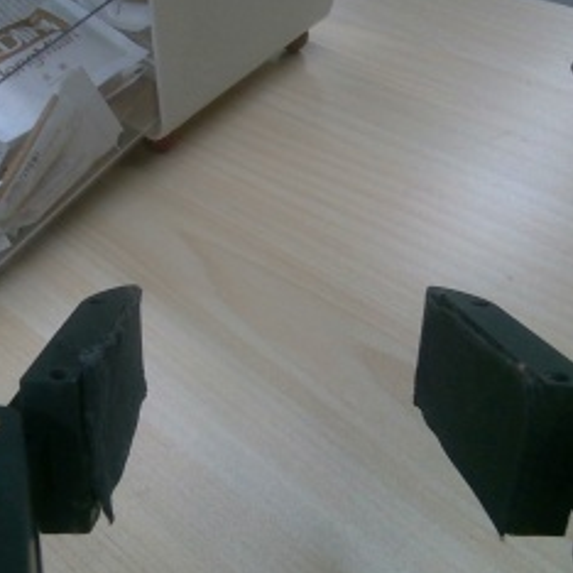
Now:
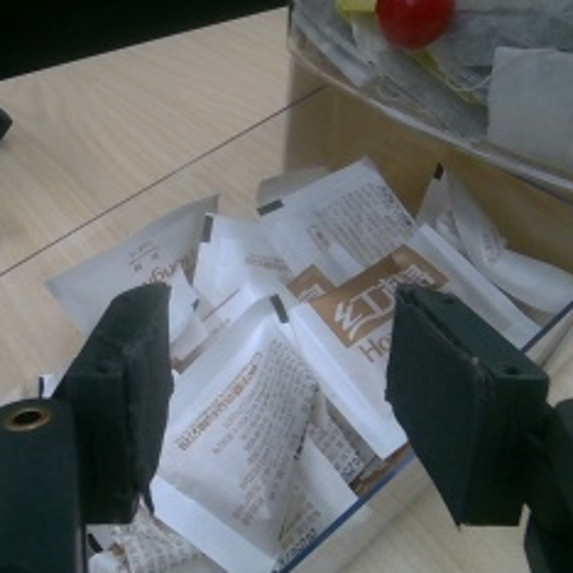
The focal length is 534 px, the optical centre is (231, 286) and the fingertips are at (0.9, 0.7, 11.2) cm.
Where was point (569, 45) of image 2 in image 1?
out of view
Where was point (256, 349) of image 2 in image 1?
out of view
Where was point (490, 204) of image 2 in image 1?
out of view
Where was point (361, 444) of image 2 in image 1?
out of view
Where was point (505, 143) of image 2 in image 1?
out of view
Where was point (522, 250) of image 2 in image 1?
[137, 0]
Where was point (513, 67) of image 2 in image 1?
out of view
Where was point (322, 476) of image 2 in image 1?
out of view
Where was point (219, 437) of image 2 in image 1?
out of view
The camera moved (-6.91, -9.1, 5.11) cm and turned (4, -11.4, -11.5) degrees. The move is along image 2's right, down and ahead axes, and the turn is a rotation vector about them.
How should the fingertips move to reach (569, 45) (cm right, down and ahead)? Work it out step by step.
Same point in image 1: out of view, so can't triangulate
Estimated depth ≈ 11.1 cm
Right of the camera = (x − centre x) × depth / focal length = (569 − 231) × 11.1 / 534 = 7.0 cm
Down from the camera = (y − centre y) × depth / focal length = (45 − 286) × 11.1 / 534 = -5.0 cm
From the fingertips = (right, down, depth) − fingertips = (7.0, -5.0, 11.1) − (0.9, 0.7, 11.2) = (6.1, -5.7, -0.1) cm
Would closing now pinch that exact spot? no
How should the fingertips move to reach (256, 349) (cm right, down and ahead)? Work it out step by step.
Same point in image 1: out of view, so can't triangulate
Estimated depth ≈ 15.6 cm
Right of the camera = (x − centre x) × depth / focal length = (256 − 231) × 15.6 / 534 = 0.7 cm
Down from the camera = (y − centre y) × depth / focal length = (349 − 286) × 15.6 / 534 = 1.8 cm
From the fingertips = (right, down, depth) − fingertips = (0.7, 1.8, 15.6) − (0.9, 0.7, 11.2) = (-0.2, 1.1, 4.4) cm
Would closing now pinch that exact spot? no
